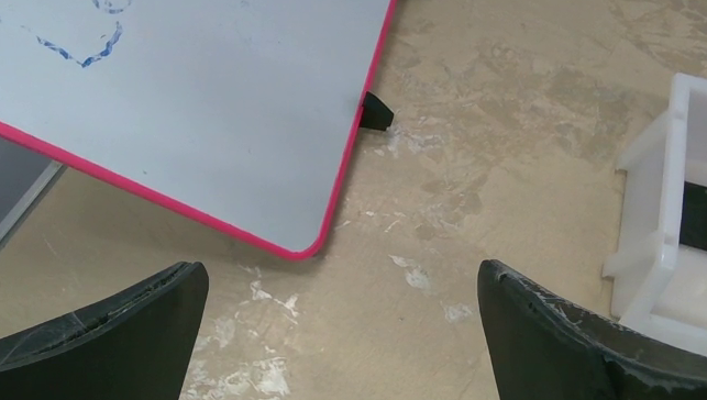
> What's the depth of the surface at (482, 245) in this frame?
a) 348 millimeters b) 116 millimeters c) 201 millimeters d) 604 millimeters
a
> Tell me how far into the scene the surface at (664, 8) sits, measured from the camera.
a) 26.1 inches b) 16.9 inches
b
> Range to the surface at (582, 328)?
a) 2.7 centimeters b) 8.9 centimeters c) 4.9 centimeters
b
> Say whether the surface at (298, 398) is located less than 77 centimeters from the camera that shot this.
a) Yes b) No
a
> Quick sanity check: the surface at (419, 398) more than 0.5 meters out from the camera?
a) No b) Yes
a
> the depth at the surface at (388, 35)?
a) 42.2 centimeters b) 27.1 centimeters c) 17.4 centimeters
a
